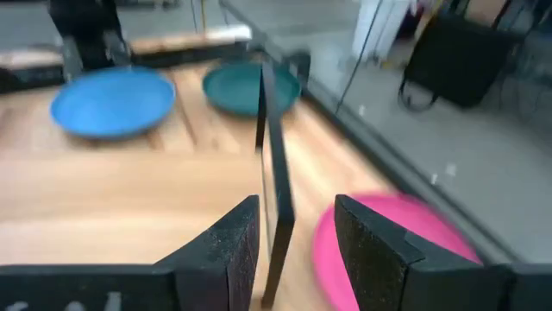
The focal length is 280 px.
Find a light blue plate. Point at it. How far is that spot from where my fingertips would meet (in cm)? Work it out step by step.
Where the fingertips would meet: pixel (302, 204), depth ≈ 10.9 cm
Light blue plate: pixel (116, 102), depth ≈ 50.1 cm
Ahead = object depth - fingertip depth = 50.1 - 10.9 = 39.2 cm
Right of the fingertips ≈ -29.7 cm
Down from the fingertips ≈ -11.7 cm
Distance = sqrt(ahead^2 + right^2 + down^2) = sqrt(39.2^2 + (-29.7)^2 + (-11.7)^2) = 50.6 cm
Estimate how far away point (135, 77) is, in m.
0.53
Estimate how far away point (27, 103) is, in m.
0.49
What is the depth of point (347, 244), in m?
0.09
